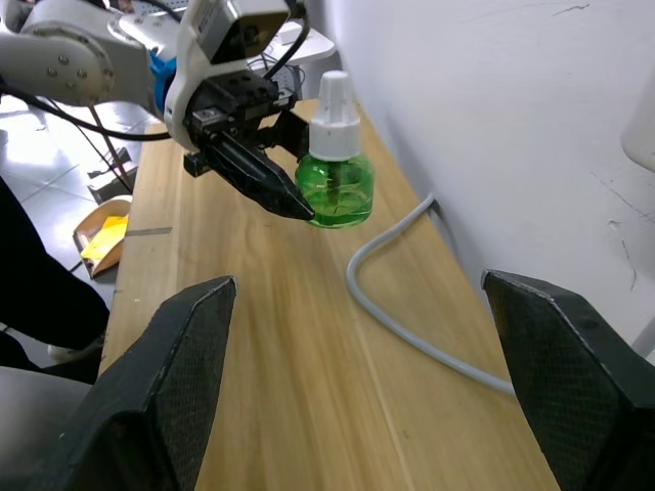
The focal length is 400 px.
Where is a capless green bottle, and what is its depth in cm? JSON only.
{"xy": [335, 174], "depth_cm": 21.1}
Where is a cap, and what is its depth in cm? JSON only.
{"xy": [335, 135], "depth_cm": 20.1}
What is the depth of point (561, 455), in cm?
7.2
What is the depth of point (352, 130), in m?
0.203
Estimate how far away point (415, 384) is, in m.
0.277
